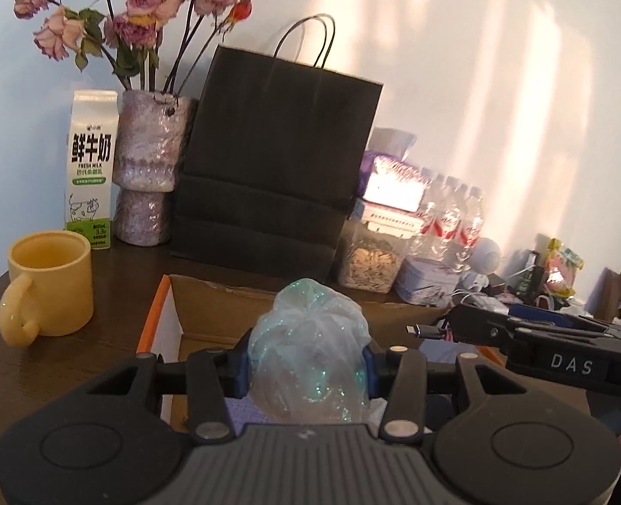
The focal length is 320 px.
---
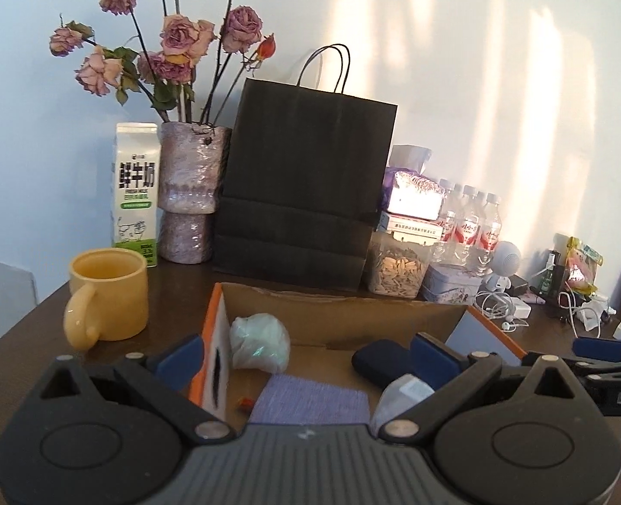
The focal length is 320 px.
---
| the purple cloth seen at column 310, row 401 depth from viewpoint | 273 mm |
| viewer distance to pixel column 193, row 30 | 335 mm |
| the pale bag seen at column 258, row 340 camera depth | 292 mm |
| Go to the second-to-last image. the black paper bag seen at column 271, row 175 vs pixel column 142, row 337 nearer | pixel column 142, row 337 |
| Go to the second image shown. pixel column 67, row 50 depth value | 347 mm |
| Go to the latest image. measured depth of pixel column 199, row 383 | 190 mm |
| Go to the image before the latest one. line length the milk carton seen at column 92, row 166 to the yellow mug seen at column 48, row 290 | 220 mm |
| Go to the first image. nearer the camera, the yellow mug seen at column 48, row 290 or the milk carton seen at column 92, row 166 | the yellow mug |
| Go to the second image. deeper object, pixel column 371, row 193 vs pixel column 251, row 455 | pixel column 371, row 193 |
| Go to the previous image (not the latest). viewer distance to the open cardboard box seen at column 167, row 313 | 256 mm |
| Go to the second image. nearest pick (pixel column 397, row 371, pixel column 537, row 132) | pixel column 397, row 371 |
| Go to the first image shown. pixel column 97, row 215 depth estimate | 396 mm |
